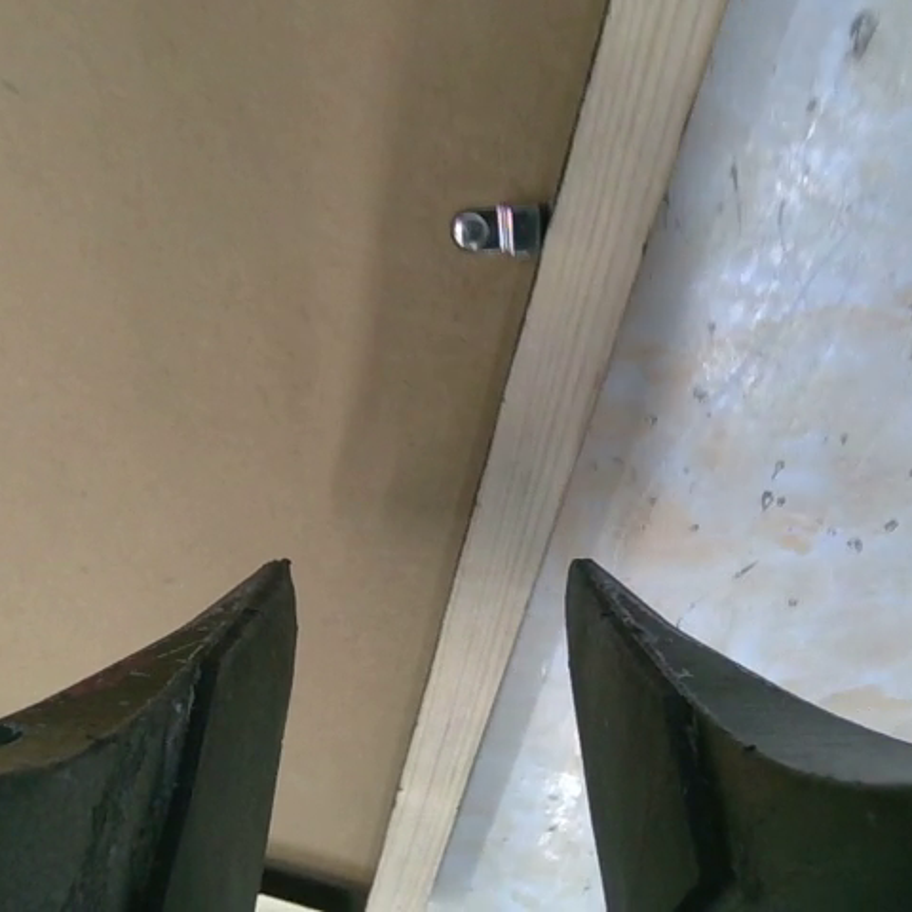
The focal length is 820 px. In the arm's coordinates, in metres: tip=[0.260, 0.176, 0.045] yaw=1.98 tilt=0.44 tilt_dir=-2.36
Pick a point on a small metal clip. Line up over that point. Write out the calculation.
Small metal clip: pixel (500, 228)
Where the gripper would land: (450, 515)
Offset right in the picture ~ 0.008 m
Offset up in the picture ~ 0.059 m
Picture right, in the arm's axes = (cos(yaw), sin(yaw)) = (cos(1.98), sin(1.98)) = (-0.398, 0.917)
Picture up, in the arm's axes = (-sin(yaw), cos(yaw)) = (-0.917, -0.398)
Move = offset right * picture right + offset up * picture up = 0.008 * (-0.398, 0.917) + 0.059 * (-0.917, -0.398) = (-0.057, -0.016) m
Goal = tip + move = (0.260, 0.176) + (-0.057, -0.016) = (0.203, 0.160) m
Distance to move = sqrt((-0.057)**2 + (-0.016)**2) = 0.059 m
Already lined up (within 0.02 m)? 0.059 >= 0.02, so no
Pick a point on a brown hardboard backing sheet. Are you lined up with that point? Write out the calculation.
Brown hardboard backing sheet: pixel (80, 331)
Where the gripper would land: (450, 515)
Offset right in the picture ~ -0.073 m
Offset up in the picture ~ 0.035 m
Picture right, in the arm's axes = (cos(yaw), sin(yaw)) = (cos(1.98), sin(1.98)) = (-0.398, 0.917)
Picture up, in the arm's axes = (-sin(yaw), cos(yaw)) = (-0.917, -0.398)
Move = offset right * picture right + offset up * picture up = -0.073 * (-0.398, 0.917) + 0.035 * (-0.917, -0.398) = (-0.003, -0.081) m
Goal = tip + move = (0.260, 0.176) + (-0.003, -0.081) = (0.257, 0.095) m
Distance to move = sqrt((-0.003)**2 + (-0.081)**2) = 0.081 m
Lined up (within 0.02 m)? 0.081 >= 0.02, so no
